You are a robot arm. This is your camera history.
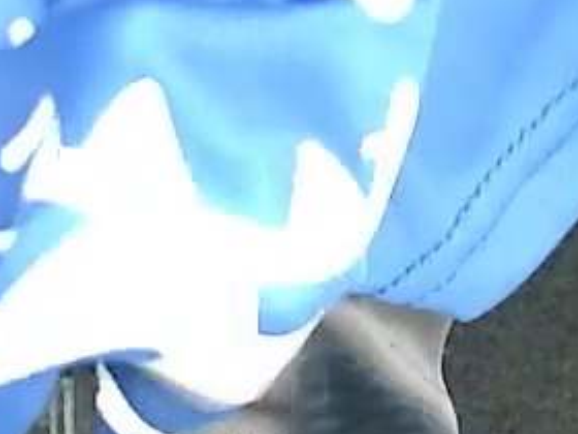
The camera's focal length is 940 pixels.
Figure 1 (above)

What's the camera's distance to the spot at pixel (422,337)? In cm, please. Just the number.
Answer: 17.8
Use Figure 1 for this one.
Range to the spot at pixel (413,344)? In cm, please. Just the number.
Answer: 17.7
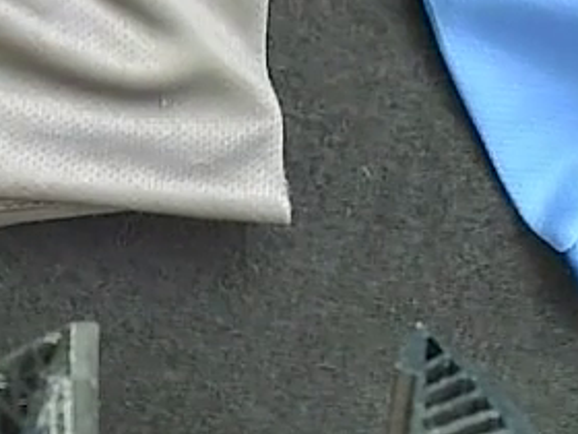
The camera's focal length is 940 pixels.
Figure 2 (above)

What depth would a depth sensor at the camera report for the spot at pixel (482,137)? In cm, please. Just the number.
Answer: 22.6
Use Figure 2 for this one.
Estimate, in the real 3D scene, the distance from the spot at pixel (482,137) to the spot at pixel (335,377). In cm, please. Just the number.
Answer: 6.9
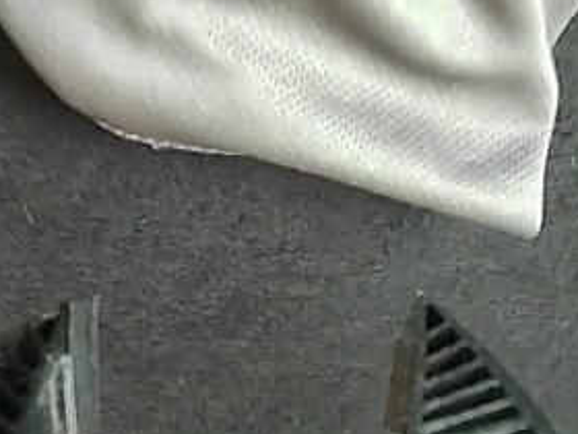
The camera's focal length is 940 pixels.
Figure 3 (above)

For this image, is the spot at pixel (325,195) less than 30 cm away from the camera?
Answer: yes
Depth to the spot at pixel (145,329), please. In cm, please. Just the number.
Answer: 22.5
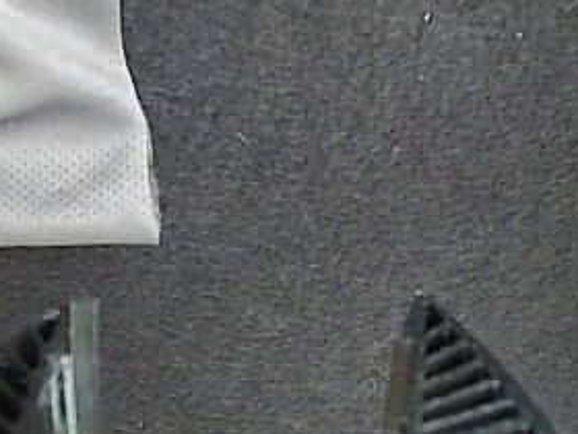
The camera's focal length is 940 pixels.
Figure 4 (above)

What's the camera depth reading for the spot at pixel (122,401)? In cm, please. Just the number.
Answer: 25.6
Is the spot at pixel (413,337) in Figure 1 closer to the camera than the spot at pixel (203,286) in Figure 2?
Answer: yes
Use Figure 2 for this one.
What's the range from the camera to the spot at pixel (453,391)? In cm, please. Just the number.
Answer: 11.3
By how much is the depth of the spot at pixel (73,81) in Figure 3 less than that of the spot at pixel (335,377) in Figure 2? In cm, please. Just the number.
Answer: 9.3
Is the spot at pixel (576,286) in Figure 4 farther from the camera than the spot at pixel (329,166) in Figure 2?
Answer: yes
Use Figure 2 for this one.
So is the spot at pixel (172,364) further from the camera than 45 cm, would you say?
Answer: no
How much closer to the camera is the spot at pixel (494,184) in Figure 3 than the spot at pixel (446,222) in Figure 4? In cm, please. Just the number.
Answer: 5.6
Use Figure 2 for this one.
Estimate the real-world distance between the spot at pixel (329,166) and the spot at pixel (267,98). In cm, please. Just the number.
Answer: 2.9
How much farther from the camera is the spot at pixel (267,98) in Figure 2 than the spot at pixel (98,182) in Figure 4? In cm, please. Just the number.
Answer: 2.6
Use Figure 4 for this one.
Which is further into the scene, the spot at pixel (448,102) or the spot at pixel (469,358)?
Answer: spot at pixel (448,102)
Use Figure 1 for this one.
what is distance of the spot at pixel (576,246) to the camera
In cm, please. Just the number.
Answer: 18.7
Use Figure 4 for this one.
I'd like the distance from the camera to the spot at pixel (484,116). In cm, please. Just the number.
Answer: 21.9
